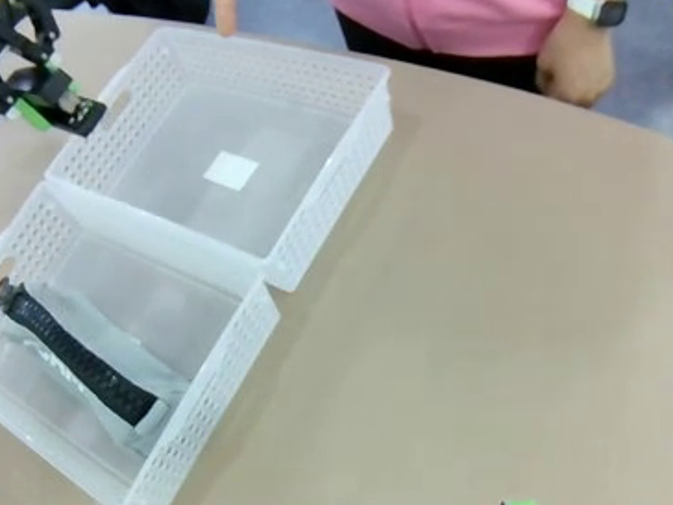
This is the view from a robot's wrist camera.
<question>the depth at the point at [651, 215], in cm? A rough figure will do. Number only.</question>
<answer>52</answer>
<question>How far back from the lens is the point at [544, 259], in cm? A rough figure will do. Number only.</question>
<answer>53</answer>
<question>Give me the depth of the point at [348, 313]. I need it in cm. A rough figure will do. Number only.</question>
<answer>55</answer>
<question>Straight-line distance, the point at [141, 439] to the point at [117, 481], in cm? A rough figure will do. Number only.</question>
<answer>4</answer>
<question>Along the viewing direction, how far away is the point at [117, 481], in cm? A rough figure will do. Number only.</question>
<answer>51</answer>
<question>dist the point at [544, 259] to the point at [636, 12], in cm? A rough figure will do. Number only.</question>
<answer>170</answer>
<question>Is the point at [636, 12] out past 100 cm from the camera? Answer yes or no.</question>
<answer>yes</answer>
